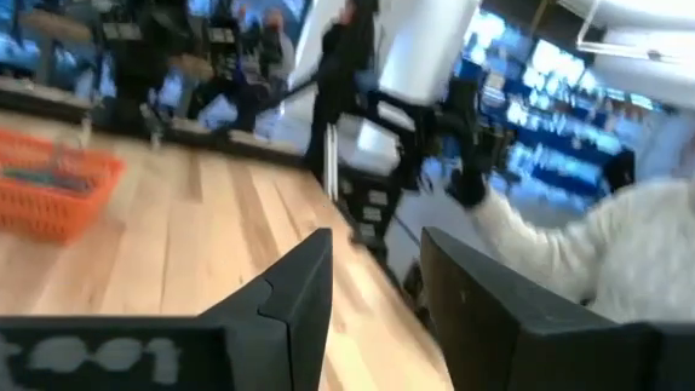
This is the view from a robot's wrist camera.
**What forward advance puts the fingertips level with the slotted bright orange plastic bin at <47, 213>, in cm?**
22.9 cm

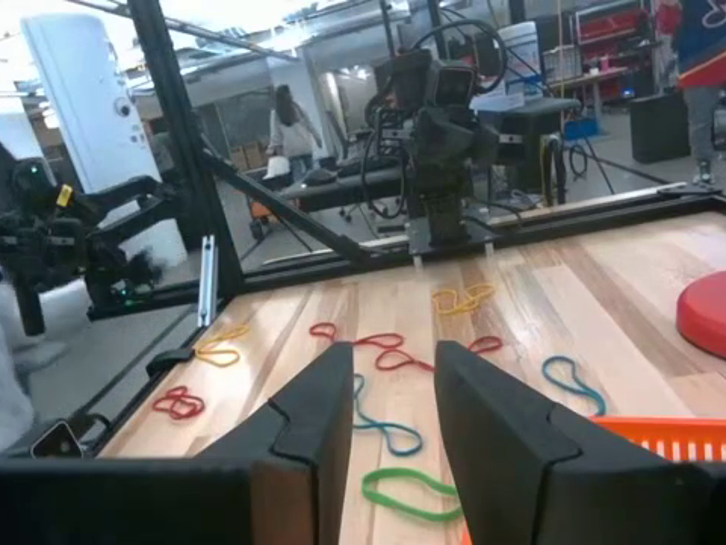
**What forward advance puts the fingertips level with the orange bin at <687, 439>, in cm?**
11.3 cm

